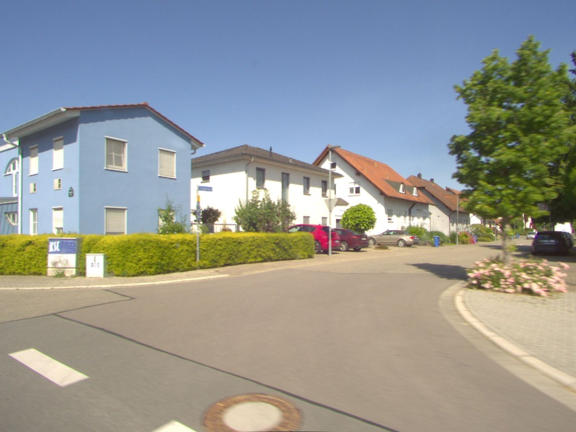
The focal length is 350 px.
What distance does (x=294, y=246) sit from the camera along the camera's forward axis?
15.6m

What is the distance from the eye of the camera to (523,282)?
26.0 feet

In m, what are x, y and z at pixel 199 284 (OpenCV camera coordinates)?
(-2.38, 1.77, 9.41)

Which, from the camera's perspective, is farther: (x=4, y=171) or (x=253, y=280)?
(x=4, y=171)

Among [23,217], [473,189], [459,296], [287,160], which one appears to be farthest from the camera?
[287,160]

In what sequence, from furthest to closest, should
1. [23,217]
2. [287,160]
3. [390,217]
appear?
[390,217], [287,160], [23,217]

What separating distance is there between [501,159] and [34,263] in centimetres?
1307

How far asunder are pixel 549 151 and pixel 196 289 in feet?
28.8

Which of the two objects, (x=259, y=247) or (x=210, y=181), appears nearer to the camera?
(x=259, y=247)

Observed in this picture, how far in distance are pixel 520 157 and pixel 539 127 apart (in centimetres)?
97

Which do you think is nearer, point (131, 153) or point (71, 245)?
point (71, 245)

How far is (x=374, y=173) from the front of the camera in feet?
135

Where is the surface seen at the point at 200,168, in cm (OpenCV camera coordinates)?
(-608, -316, 2467)

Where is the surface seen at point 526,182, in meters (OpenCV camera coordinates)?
(5.75, -0.76, 8.54)

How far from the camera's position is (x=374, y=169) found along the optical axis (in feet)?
144

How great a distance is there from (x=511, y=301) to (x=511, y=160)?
3.12 m

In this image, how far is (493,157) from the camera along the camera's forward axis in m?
9.23

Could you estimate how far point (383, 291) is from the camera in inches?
333

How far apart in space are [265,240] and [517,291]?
8.69 meters

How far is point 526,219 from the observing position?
8.85 metres

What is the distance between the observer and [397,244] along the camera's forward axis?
99.0 ft

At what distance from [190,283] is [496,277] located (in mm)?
7803

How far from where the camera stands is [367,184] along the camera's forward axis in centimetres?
3684
